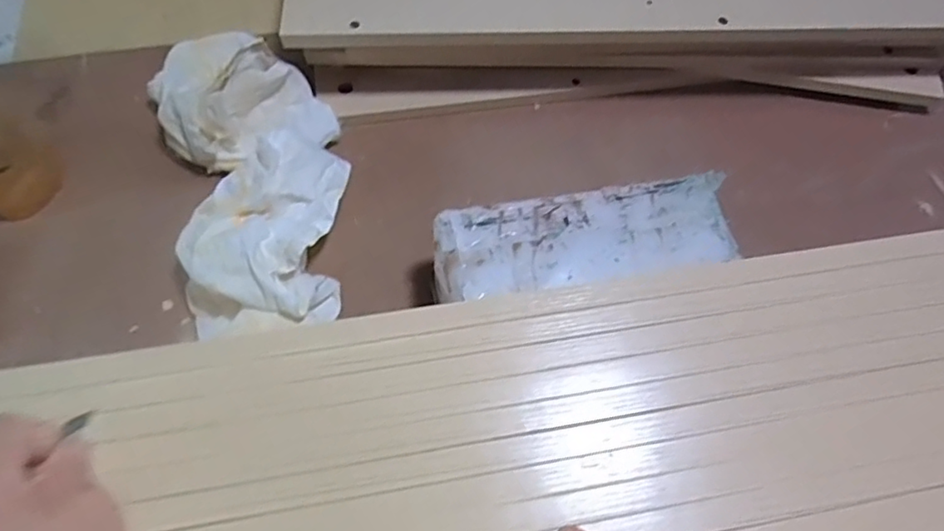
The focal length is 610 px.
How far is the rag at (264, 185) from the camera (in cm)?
52.8
